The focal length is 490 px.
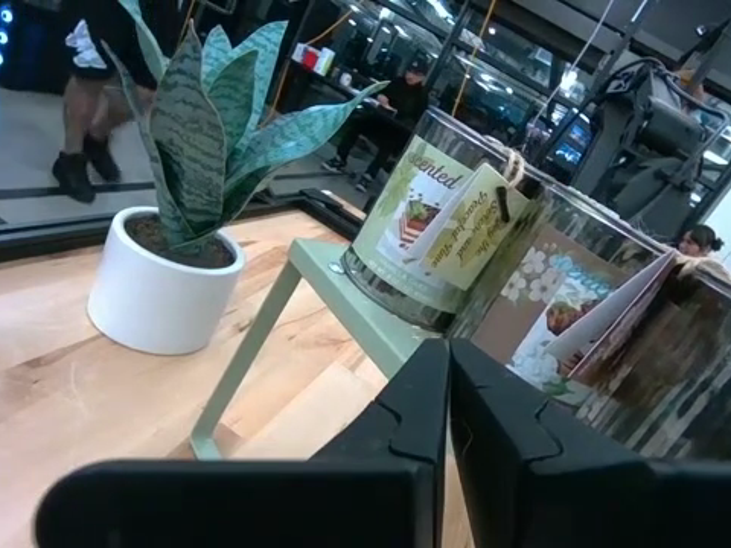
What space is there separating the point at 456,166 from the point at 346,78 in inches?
143.36

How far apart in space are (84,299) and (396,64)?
3.48 m

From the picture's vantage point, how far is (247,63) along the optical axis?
0.30 metres

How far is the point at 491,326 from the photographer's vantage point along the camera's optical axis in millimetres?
196

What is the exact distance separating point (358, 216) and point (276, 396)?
19.13 inches

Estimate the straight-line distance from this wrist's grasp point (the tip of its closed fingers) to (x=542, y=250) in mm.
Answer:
93

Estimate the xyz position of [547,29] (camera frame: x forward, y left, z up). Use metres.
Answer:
(3.312, -1.259, 1.690)

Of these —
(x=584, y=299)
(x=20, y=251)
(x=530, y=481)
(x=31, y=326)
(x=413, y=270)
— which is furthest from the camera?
(x=20, y=251)

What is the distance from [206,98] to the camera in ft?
0.90

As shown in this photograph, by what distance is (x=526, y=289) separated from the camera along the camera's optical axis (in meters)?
0.18

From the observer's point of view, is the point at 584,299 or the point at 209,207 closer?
the point at 584,299

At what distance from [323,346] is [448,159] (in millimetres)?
284

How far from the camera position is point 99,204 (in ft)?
7.12

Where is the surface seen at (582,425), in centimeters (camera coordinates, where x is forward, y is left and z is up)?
(6.4, -3.0, -2.1)

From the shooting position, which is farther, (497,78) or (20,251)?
(497,78)

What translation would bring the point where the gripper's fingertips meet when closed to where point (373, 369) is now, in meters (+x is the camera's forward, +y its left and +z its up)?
(0.360, 0.010, -0.070)

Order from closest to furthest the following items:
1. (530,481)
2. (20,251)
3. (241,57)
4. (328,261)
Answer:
(530,481) < (328,261) < (241,57) < (20,251)

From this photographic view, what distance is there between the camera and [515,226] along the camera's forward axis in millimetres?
205

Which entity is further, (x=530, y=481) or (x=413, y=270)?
(x=413, y=270)

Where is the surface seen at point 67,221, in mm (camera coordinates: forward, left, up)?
(434, 250, 44)

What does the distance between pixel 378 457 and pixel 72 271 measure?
1.343 ft

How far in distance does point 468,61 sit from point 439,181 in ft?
11.74

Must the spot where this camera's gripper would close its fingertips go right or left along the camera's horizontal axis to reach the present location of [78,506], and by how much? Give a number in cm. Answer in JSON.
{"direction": "left", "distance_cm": 4.0}

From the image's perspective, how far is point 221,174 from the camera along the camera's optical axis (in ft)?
1.02

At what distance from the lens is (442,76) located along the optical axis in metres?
3.46

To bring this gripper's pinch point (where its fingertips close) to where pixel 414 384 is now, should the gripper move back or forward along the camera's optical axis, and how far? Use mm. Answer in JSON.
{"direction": "back", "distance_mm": 28}

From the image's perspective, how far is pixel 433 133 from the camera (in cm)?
22.4
